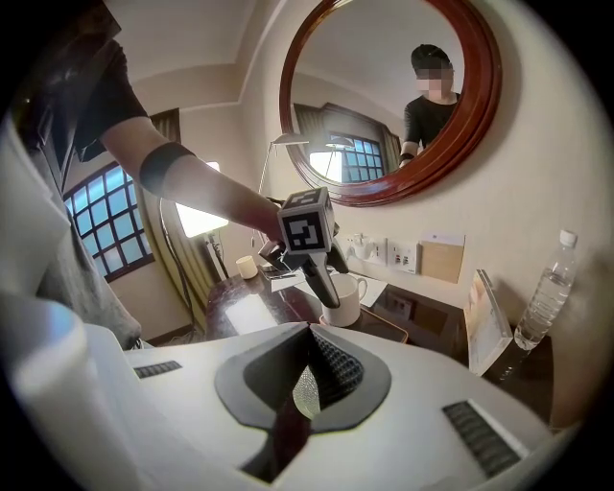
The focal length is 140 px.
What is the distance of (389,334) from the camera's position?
23.9cm

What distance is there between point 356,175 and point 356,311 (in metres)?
0.361

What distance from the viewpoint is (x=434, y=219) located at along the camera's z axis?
10.24 inches

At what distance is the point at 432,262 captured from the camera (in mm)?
289

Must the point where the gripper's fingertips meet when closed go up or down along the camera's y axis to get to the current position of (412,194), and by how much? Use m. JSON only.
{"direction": "up", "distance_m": 0.172}

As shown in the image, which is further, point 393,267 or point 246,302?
point 246,302

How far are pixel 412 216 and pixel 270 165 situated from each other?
3.080 feet

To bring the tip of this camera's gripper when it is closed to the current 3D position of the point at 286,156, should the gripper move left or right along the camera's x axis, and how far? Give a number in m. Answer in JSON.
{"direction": "left", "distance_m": 0.116}

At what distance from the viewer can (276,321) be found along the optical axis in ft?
1.223

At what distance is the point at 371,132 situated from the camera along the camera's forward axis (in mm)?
297

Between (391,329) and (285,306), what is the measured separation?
0.993 ft

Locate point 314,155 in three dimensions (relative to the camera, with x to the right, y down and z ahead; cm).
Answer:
(2.0, -36.4, 51.3)

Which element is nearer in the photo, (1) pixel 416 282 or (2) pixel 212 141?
(1) pixel 416 282

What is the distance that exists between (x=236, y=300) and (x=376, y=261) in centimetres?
53.0

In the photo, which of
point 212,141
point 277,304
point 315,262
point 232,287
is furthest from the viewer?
point 212,141

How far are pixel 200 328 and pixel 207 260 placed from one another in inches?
31.52

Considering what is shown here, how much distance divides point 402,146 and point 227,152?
4.177 feet

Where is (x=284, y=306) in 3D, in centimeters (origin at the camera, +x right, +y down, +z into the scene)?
(-7.7, 18.3, 42.9)

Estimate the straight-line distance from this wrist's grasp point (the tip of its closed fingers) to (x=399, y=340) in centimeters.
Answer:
24.0

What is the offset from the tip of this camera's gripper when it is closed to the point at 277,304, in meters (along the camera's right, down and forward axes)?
(-0.095, 0.130, 0.337)

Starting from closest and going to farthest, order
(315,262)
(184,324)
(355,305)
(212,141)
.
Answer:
(315,262), (355,305), (212,141), (184,324)

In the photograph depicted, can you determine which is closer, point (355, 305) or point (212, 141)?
point (355, 305)

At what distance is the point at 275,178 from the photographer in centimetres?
89.4

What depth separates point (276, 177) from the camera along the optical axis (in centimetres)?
87.5

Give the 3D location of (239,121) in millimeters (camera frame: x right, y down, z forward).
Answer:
(-609, -1106, 947)

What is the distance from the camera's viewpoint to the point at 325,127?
0.412 meters

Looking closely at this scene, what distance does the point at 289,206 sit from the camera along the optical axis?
0.613ft
